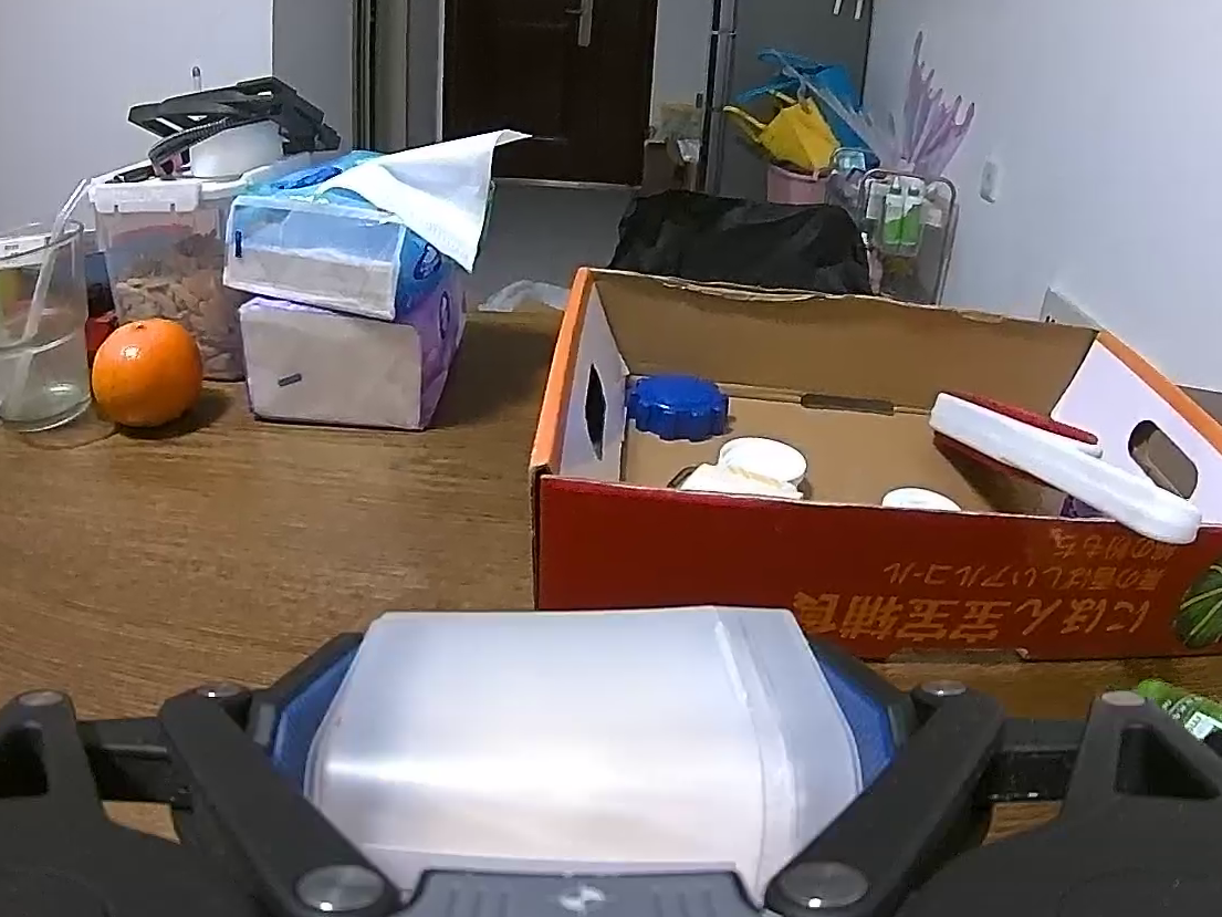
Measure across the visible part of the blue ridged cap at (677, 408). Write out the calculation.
Actual size ≈ 5.2 cm
Endpoints: (628, 408), (728, 408)
Apparent size = 728 − 628 = 100 px
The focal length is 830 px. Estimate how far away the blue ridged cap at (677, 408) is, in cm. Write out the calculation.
Distance from the camera = focal length × actual size ÷ apparent size = 830 × 5.2 ÷ 100 = 43.2 cm
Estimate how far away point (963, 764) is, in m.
0.078
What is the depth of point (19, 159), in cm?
237.5
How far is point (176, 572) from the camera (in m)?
0.305
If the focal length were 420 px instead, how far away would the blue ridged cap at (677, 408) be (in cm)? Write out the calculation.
Distance from the camera = focal length × actual size ÷ apparent size = 420 × 5.2 ÷ 100 = 21.8 cm
